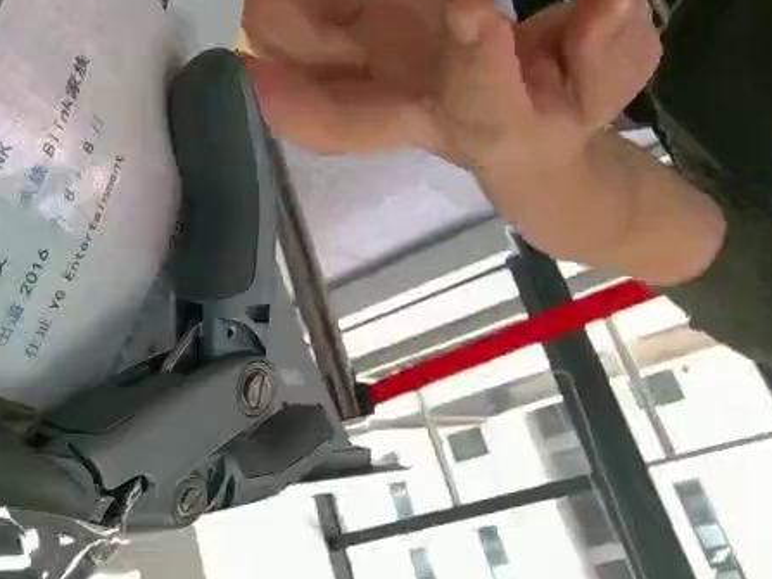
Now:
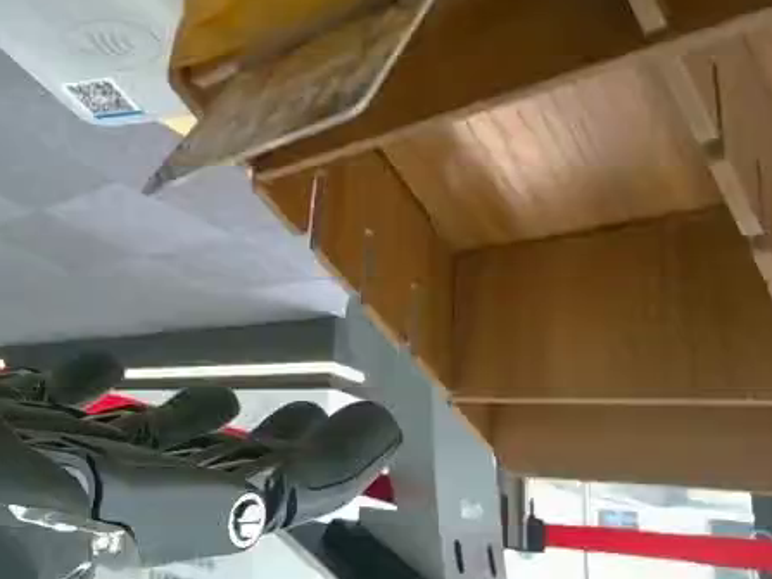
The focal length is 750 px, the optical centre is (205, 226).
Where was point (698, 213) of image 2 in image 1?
out of view
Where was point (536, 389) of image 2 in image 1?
out of view
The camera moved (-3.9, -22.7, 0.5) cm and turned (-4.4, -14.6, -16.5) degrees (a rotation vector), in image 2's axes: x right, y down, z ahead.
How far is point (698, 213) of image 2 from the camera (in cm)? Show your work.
Match in image 1: out of view, so can't triangulate
Estimated depth ≈ 20.9 cm
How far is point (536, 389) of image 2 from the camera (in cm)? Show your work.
Match in image 1: out of view, so can't triangulate
Estimated depth ≈ 22.1 cm
